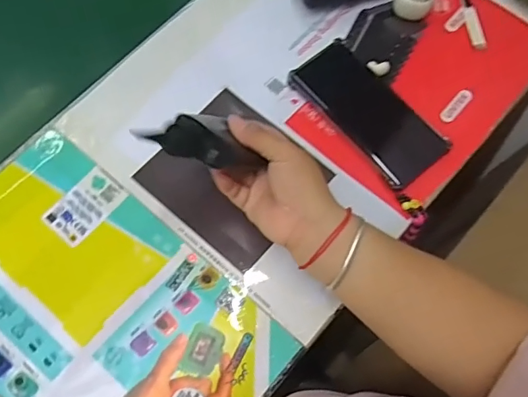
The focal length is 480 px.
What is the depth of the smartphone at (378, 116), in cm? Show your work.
Opposite edges: (311, 57), (426, 170)
Physical span across the line of sight ~ 16.3 cm
Span in pixels = sqrt((426 - 311)**2 + (170 - 57)**2) = 161 px
Depth = focal length * physical span / span in pixels = 480 * 16.3 / 161 = 48.6 cm
